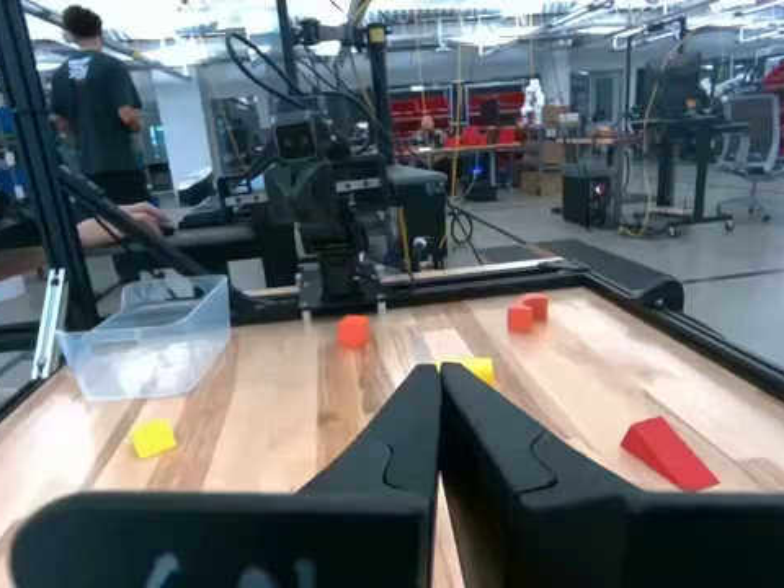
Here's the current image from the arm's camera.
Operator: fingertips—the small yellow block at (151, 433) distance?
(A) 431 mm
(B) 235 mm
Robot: A
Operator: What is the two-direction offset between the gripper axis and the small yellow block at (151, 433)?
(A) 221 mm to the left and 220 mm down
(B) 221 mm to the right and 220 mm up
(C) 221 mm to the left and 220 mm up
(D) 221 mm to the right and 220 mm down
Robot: A
